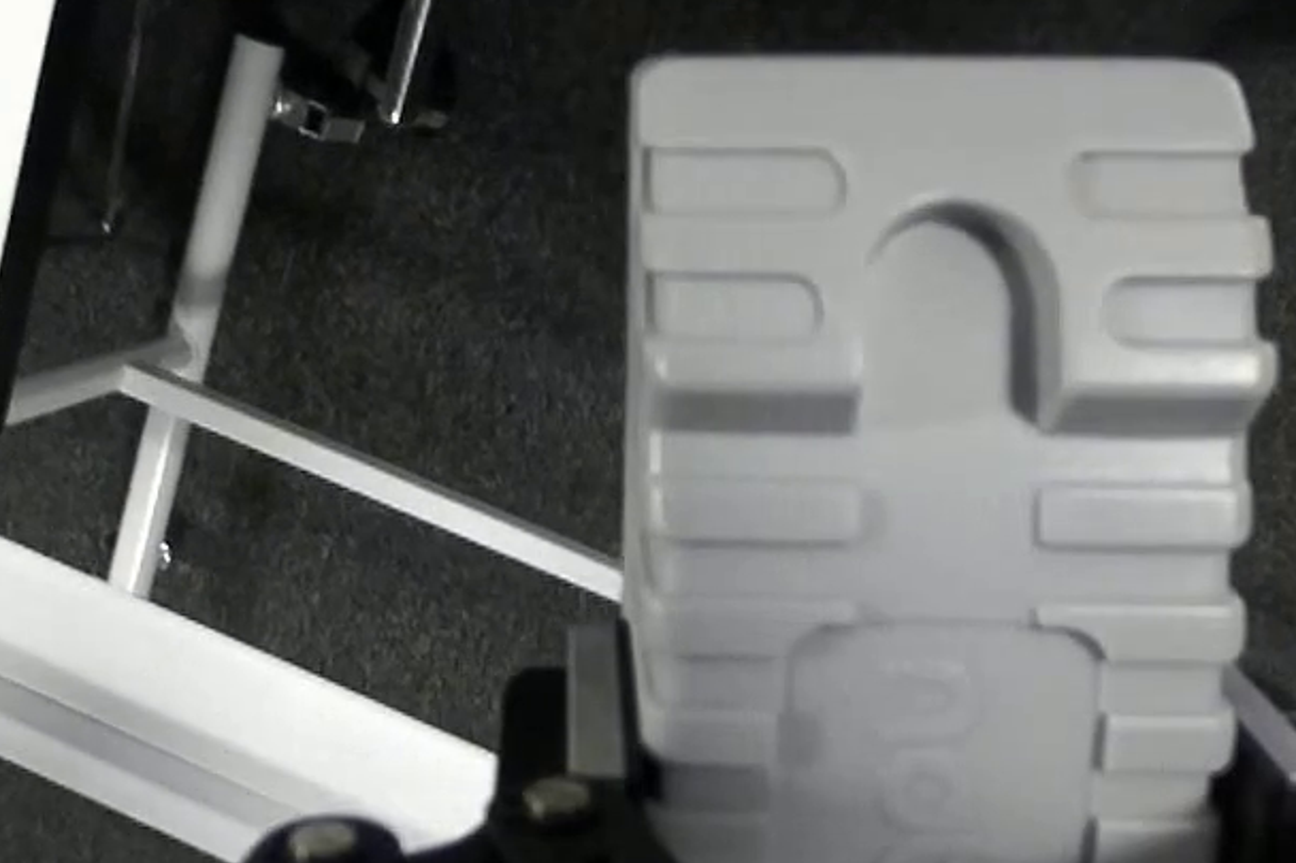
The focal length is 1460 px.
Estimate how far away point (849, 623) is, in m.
0.135
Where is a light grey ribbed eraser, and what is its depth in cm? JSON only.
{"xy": [951, 371], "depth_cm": 13.4}
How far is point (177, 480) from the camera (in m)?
1.441
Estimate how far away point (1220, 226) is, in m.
0.131
